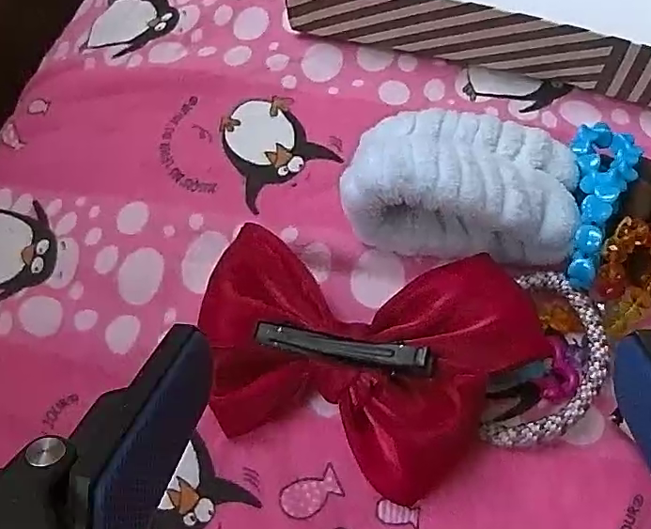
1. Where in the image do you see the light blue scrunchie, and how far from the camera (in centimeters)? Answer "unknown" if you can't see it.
(459, 197), 17.3 centimeters
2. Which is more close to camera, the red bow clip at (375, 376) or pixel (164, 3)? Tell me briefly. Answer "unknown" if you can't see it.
Closer: the red bow clip at (375, 376)
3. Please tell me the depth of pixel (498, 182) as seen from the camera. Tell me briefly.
About 17.6 centimeters.
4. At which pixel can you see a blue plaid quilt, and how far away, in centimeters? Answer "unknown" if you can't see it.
unknown
